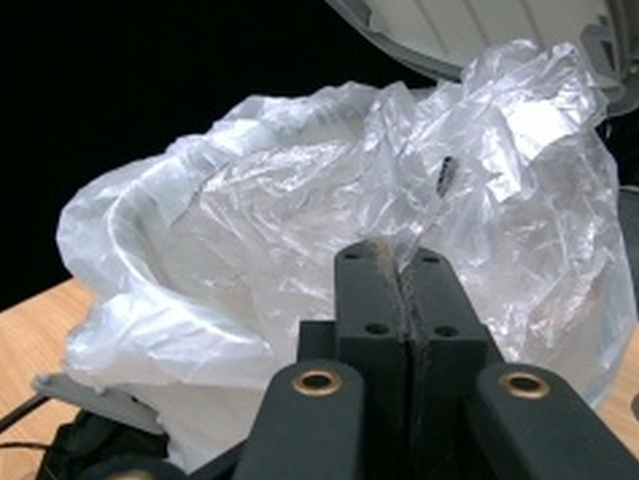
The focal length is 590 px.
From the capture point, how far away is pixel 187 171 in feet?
0.976

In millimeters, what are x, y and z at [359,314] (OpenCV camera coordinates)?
(6, 11, 86)

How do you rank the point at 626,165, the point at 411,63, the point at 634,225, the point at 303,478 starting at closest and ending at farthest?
the point at 303,478
the point at 411,63
the point at 634,225
the point at 626,165

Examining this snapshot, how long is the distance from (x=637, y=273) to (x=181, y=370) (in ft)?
5.491

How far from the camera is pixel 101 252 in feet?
0.780

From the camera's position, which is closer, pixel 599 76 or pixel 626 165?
pixel 599 76

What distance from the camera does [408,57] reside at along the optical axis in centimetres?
33.1

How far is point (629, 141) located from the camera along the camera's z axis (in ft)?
6.341

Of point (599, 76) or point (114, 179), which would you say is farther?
point (114, 179)

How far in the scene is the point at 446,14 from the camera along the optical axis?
0.934 feet

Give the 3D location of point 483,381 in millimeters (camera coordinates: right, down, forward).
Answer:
(21, 18, 72)

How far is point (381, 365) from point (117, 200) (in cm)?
22.0

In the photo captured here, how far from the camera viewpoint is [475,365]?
0.079 m

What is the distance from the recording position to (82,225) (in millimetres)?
273

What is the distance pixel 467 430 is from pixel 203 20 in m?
1.063

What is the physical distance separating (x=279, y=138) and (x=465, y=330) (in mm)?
259

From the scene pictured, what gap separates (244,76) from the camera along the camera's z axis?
1117mm

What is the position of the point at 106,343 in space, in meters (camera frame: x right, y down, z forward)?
(-0.071, 0.035, 0.195)

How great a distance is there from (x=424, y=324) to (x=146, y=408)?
0.268 meters

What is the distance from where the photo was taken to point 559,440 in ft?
0.198

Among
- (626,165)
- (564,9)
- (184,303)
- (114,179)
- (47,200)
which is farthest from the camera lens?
(626,165)

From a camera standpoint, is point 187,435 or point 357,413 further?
point 187,435
